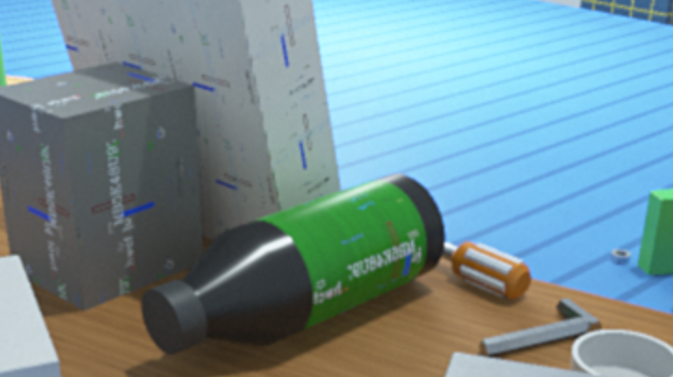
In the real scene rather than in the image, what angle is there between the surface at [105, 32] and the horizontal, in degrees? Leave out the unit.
77
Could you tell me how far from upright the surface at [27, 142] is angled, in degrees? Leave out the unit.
0
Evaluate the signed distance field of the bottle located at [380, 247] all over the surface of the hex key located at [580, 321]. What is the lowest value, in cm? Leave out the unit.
5.6
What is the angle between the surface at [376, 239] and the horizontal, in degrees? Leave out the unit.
60
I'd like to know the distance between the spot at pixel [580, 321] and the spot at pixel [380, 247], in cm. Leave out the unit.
10.3
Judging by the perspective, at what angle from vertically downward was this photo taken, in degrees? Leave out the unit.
69
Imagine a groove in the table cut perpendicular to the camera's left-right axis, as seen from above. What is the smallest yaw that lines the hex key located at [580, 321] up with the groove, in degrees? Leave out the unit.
65
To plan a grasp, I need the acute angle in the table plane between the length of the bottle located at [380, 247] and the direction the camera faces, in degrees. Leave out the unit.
45
